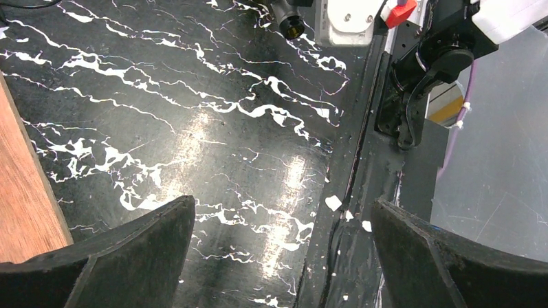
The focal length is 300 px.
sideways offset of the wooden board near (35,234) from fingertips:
23 centimeters left
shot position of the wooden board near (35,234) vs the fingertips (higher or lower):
lower
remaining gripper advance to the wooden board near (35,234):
5 centimeters
